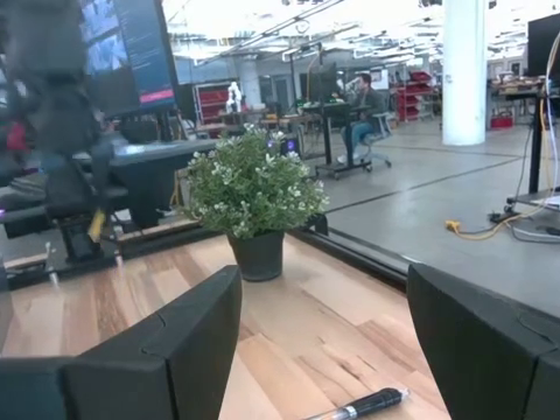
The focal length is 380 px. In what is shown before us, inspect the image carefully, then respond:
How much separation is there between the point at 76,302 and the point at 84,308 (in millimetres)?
30

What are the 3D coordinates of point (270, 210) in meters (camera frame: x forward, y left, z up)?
(0.494, 0.013, -0.001)

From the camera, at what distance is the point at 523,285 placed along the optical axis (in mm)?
2043

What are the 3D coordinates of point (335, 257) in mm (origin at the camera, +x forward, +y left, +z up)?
(616, -91, -77)

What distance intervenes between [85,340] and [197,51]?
15.705ft

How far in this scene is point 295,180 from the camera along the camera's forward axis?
0.517 metres

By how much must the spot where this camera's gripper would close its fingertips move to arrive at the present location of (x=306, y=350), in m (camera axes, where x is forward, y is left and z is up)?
(0.289, -0.015, -0.129)

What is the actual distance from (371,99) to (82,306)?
5046 mm

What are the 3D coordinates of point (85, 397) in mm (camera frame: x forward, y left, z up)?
(43, 22, -21)

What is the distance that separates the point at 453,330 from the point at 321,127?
5171 mm

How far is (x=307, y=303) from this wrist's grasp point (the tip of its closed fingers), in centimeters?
39.4

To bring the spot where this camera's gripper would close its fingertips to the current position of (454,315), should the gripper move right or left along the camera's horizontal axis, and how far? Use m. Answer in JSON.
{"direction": "right", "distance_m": 0.026}

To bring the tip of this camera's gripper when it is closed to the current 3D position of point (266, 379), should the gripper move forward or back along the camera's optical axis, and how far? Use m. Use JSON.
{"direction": "forward", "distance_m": 0.253}

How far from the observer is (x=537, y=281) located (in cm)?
206.2

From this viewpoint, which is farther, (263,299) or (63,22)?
(263,299)

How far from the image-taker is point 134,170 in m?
1.099

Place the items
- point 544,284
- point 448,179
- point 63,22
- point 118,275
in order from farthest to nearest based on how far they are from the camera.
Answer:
point 448,179
point 544,284
point 118,275
point 63,22

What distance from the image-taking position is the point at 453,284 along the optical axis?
0.088 meters

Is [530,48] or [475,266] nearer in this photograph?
[475,266]

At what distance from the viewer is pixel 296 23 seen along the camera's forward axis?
4858 millimetres

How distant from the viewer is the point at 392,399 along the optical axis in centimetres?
31.0

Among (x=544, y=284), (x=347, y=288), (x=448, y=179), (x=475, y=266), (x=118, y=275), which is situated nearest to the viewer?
(x=347, y=288)

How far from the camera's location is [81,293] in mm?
597

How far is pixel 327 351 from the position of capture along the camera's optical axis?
0.391 metres

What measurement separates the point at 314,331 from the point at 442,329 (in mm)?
357

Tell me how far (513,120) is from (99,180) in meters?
6.841

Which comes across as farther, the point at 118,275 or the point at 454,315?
the point at 118,275
